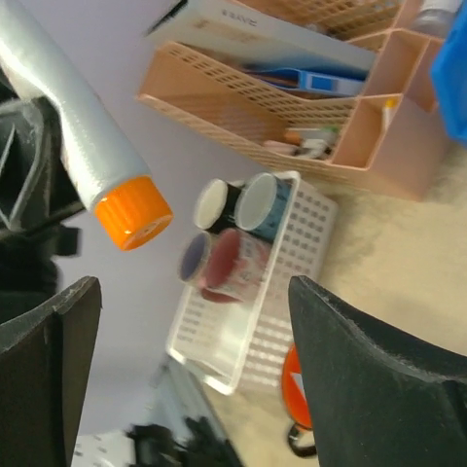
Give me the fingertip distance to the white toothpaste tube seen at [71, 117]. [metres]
0.083

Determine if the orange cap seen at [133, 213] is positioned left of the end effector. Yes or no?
yes

